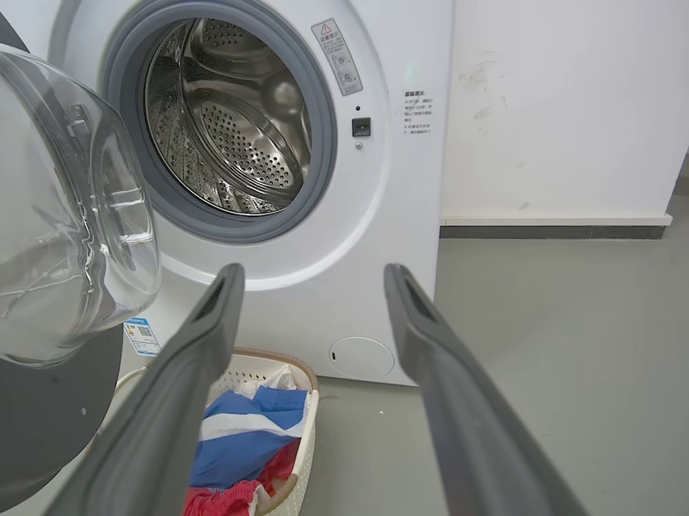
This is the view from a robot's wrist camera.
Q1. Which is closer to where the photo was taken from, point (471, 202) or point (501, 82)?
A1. point (501, 82)

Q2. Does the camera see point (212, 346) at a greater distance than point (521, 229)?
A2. nope

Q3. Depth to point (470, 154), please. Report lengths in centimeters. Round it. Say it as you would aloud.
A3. one hundred one centimetres

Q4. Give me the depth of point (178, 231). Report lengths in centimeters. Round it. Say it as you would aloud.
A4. fifty-six centimetres

